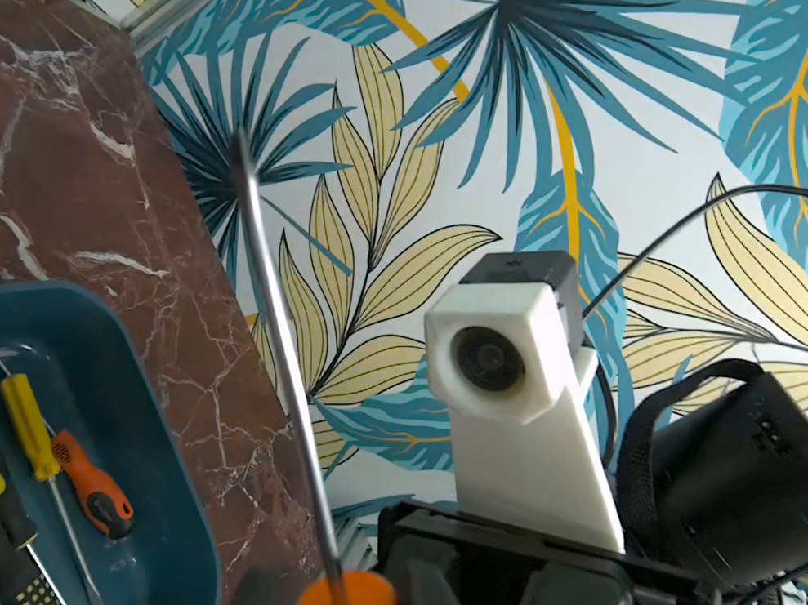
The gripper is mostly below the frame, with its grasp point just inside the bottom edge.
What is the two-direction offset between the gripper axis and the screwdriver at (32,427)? 20.3 cm left; 15.9 cm down.
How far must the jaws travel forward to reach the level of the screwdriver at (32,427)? 22.0 cm forward.
